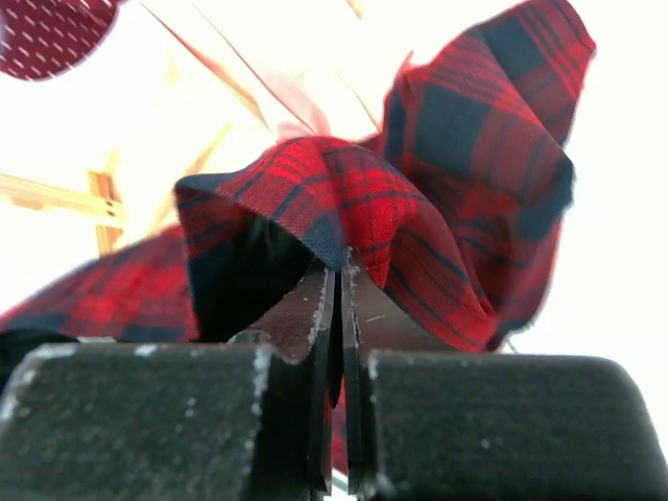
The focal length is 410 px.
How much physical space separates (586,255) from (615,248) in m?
0.018

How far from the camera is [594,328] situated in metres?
0.266

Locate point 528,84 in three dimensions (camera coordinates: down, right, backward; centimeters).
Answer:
(-11.6, 12.8, -27.5)

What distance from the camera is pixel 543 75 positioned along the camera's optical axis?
10.85 inches

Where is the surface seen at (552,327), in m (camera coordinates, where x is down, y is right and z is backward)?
(0.048, 0.146, -0.278)

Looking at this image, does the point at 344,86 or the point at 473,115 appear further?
the point at 344,86

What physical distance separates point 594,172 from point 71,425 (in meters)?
0.339

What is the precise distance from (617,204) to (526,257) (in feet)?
0.298

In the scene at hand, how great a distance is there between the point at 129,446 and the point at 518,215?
0.254 meters

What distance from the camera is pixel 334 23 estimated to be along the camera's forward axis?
45.4 centimetres

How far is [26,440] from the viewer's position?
0.106ft

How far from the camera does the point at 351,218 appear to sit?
0.150m

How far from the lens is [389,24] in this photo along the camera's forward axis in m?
0.453

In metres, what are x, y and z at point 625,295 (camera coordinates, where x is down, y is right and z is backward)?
(0.026, 0.186, -0.264)

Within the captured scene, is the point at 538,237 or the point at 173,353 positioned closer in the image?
the point at 173,353

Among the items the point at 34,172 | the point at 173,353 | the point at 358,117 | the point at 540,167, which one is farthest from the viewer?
the point at 34,172

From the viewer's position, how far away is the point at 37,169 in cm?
70.1

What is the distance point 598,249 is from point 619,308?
4.1 centimetres

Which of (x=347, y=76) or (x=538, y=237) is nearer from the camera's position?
(x=538, y=237)

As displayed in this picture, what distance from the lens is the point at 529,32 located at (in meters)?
0.279

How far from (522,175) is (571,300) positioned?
0.098 metres

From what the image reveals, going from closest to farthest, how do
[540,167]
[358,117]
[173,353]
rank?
1. [173,353]
2. [540,167]
3. [358,117]

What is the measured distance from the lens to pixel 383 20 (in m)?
0.456
